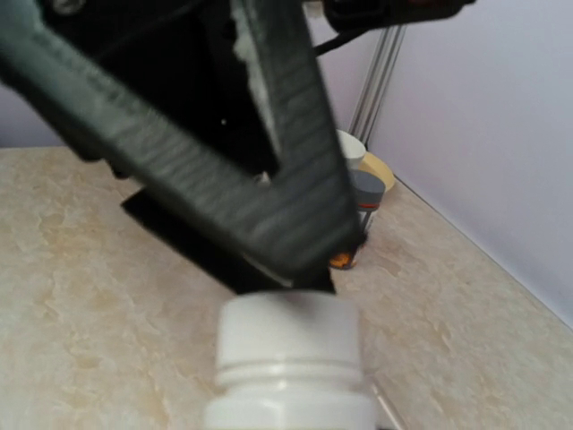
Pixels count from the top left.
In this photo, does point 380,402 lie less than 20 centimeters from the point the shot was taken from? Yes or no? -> no
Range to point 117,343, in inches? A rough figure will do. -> 14 inches
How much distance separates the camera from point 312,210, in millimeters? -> 66 millimeters
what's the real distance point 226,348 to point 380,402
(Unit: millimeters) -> 343 millimeters
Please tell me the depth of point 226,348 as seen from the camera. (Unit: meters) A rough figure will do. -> 0.08 meters
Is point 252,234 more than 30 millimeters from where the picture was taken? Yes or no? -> yes
